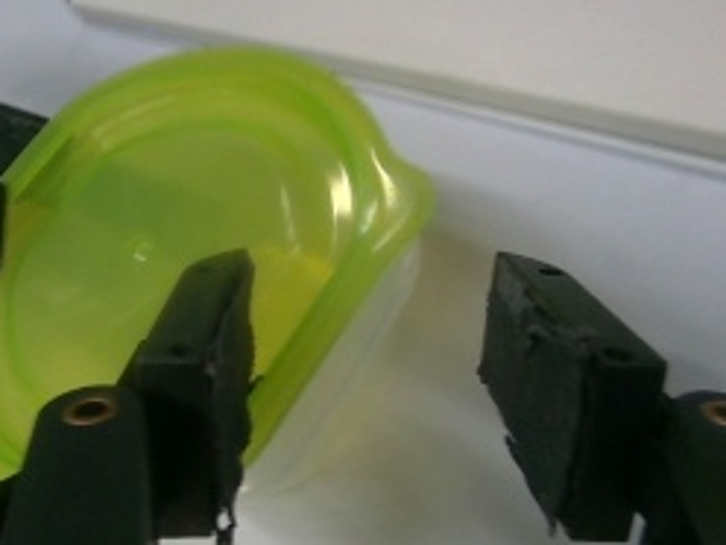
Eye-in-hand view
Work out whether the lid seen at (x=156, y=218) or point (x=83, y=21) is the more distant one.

point (x=83, y=21)

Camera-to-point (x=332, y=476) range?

6.0 inches

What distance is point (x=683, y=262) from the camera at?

6.2 inches

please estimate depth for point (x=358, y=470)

6.0 inches

